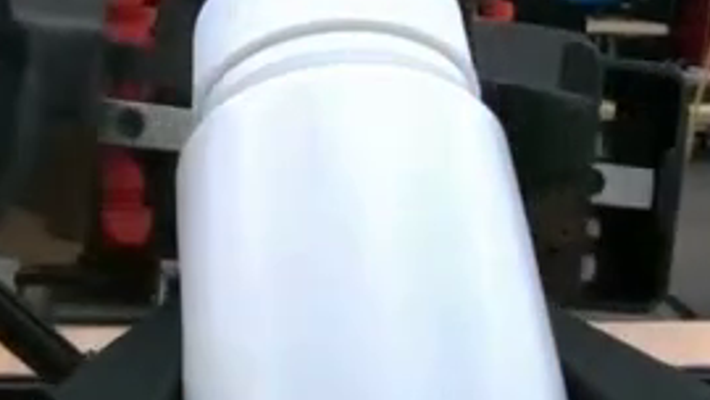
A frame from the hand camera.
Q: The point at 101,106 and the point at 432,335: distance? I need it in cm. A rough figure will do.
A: 11 centimeters
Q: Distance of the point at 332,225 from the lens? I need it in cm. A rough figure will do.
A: 9 centimeters
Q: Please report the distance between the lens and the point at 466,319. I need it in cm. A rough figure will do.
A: 9 centimeters
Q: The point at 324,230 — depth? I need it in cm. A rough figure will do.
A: 9 centimeters
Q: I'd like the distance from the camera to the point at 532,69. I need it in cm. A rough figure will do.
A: 18 centimeters
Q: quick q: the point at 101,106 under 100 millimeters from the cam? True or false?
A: false
